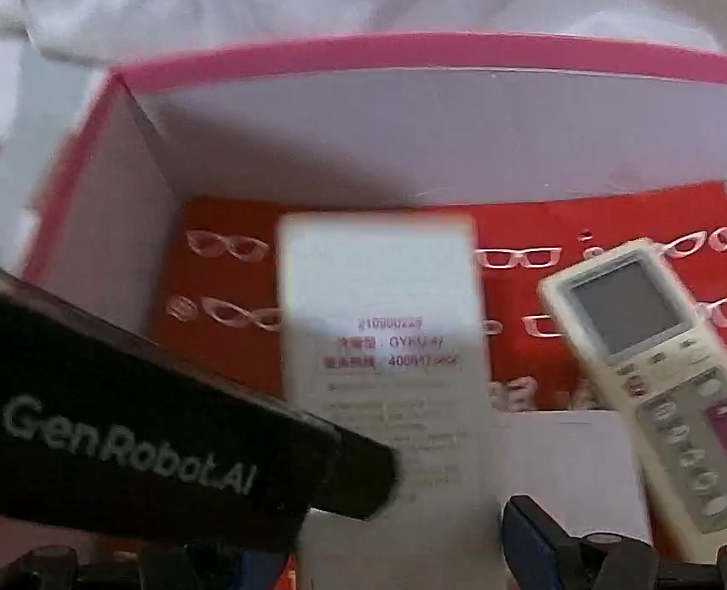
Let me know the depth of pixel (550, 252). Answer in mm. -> 264 millimeters.
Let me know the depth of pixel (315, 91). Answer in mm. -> 233 millimeters.
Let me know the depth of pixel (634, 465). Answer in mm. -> 182 millimeters.
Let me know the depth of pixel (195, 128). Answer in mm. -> 249 millimeters.
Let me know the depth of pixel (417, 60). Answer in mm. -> 219 millimeters.
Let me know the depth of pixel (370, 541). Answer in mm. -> 125 millimeters.
